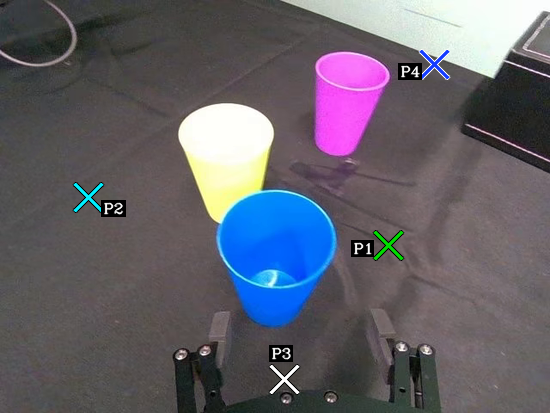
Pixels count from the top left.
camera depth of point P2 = 29.6 cm.
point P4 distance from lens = 47.3 cm.
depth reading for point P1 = 28.1 cm.
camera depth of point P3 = 21.5 cm.
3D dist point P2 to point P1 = 26.3 cm.
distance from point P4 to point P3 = 46.1 cm.
